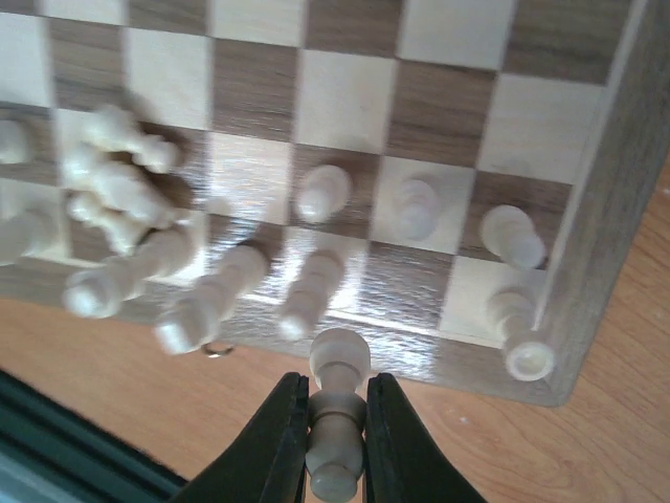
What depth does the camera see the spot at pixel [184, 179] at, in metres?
0.150 metres
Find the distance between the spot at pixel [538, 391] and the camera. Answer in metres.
0.154 metres
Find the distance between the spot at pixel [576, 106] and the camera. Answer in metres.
0.121 metres
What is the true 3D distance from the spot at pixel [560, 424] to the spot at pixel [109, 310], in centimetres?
19.1 centimetres
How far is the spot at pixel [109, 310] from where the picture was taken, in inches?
4.7 inches
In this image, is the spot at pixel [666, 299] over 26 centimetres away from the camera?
no
